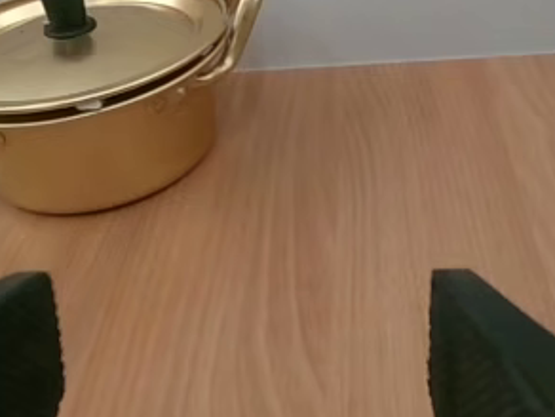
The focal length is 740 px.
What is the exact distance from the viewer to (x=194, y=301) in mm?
332

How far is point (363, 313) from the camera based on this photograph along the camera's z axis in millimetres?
311

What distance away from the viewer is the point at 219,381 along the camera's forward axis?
0.294 metres

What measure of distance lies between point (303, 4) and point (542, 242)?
22.9 centimetres

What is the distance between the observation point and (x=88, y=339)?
32.3 cm

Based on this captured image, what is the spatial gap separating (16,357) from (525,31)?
0.425m

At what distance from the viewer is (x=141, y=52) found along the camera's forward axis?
372 millimetres

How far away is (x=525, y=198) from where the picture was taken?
1.164 ft

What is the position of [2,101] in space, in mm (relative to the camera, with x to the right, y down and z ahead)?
(-127, -50, 346)

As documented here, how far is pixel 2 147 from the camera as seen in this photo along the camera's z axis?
36.0cm

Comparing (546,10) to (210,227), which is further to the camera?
(546,10)

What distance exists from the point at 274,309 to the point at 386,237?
0.213 feet

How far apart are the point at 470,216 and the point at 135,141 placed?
6.55 inches

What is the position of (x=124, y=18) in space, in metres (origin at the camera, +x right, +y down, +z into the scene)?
(-0.086, -0.107, 0.412)

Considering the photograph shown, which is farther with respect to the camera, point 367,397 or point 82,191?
point 82,191

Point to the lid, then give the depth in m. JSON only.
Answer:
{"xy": [111, 40], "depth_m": 0.386}

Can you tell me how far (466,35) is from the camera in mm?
470
